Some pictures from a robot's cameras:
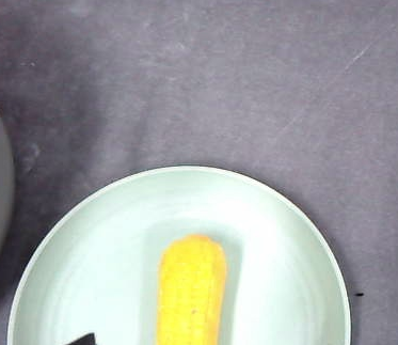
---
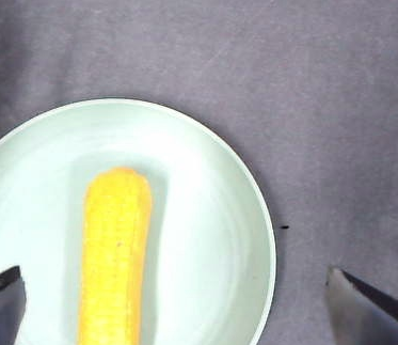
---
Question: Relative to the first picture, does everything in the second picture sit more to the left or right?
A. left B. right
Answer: A. left

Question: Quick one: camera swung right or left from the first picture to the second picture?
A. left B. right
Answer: B. right

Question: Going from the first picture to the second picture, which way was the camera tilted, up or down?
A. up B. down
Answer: B. down

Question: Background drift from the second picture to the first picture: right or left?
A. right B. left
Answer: A. right

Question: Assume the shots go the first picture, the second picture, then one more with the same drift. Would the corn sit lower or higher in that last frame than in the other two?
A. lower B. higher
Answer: B. higher

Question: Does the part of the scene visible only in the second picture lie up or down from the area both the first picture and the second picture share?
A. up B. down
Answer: B. down

